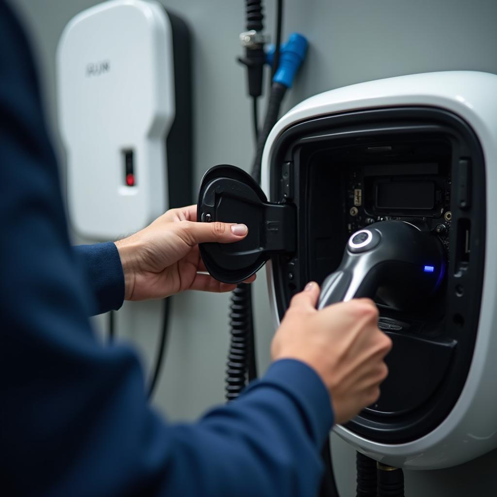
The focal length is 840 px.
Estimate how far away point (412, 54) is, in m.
1.332
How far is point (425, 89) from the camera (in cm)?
114.5
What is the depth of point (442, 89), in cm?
113.4
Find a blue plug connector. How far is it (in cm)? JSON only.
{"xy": [289, 58], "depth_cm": 144.3}
